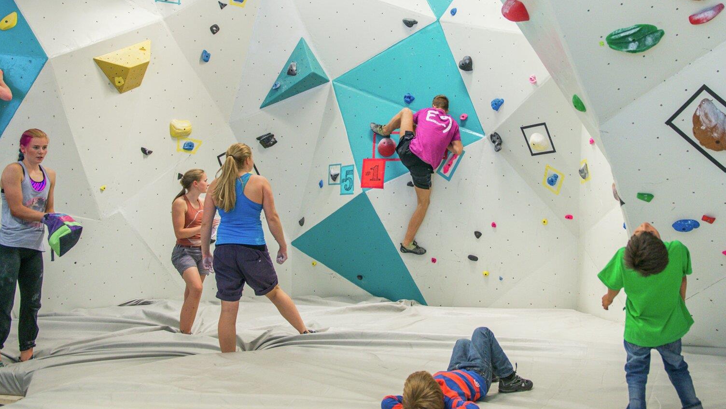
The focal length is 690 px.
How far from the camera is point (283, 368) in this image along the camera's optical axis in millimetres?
3599

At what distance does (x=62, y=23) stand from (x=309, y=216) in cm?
261

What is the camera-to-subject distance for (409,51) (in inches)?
239

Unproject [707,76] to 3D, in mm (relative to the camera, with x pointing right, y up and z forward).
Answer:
(1561, 580, 3061)

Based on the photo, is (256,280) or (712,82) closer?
(712,82)

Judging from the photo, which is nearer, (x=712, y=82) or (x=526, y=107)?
(x=712, y=82)

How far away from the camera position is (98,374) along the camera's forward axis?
344cm

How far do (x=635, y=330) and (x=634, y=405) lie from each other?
12.0 inches

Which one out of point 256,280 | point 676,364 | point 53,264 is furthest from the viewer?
point 53,264

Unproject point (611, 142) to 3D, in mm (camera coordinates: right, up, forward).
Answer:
(1224, 303, 3357)

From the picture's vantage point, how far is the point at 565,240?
564 cm

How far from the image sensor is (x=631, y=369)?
2.74 meters

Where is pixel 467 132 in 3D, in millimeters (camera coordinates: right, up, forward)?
(904, 625, 5929)

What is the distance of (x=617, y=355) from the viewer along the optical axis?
3.94 metres

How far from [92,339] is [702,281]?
3.56 metres

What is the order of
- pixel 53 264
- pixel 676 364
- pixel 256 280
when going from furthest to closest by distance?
pixel 53 264 > pixel 256 280 > pixel 676 364

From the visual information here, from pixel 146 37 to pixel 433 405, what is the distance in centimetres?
455

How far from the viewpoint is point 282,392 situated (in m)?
3.17

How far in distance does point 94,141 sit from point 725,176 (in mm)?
4639

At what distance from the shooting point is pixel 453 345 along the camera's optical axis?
4.21m

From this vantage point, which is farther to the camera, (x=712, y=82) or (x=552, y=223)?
(x=552, y=223)

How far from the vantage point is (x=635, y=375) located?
2.71 meters

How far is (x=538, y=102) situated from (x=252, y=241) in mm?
2774
